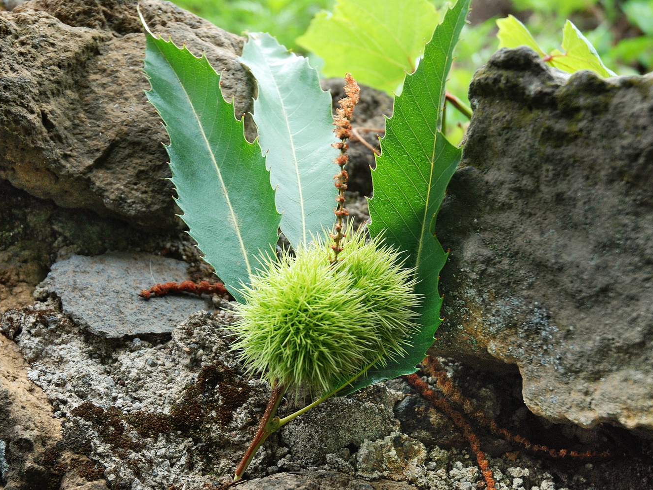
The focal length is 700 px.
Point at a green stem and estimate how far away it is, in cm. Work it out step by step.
Pixel: (277, 422)
Endpoints: (232, 477), (378, 358)
Apparent span = sqrt((378 - 232)^2 + (477 - 358)^2) = 188 px
True span ≈ 7.8 cm
Depth = focal length * true span / apparent span = 700 * 7.8 / 188 = 29.0 cm
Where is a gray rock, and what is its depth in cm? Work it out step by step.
Pixel: (120, 291)
Endpoints: (42, 283), (211, 303)
Apparent span = sqrt((211 - 42)^2 + (303 - 283)^2) = 170 px
True span ≈ 8.6 cm
Depth = focal length * true span / apparent span = 700 * 8.6 / 170 = 35.4 cm
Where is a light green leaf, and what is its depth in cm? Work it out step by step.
Pixel: (211, 165)
Endpoints: (142, 19), (240, 299)
Apparent span = sqrt((240 - 142)^2 + (299 - 19)^2) = 297 px
True span ≈ 13.7 cm
Depth = focal length * true span / apparent span = 700 * 13.7 / 297 = 32.3 cm
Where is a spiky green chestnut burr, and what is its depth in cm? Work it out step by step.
Pixel: (326, 314)
Endpoints: (242, 351), (411, 277)
Apparent span = sqrt((411 - 242)^2 + (351 - 277)^2) = 184 px
True span ≈ 7.3 cm
Depth = focal length * true span / apparent span = 700 * 7.3 / 184 = 27.8 cm
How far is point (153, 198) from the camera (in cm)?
35.8
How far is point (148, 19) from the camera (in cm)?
39.6
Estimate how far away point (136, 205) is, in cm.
35.4
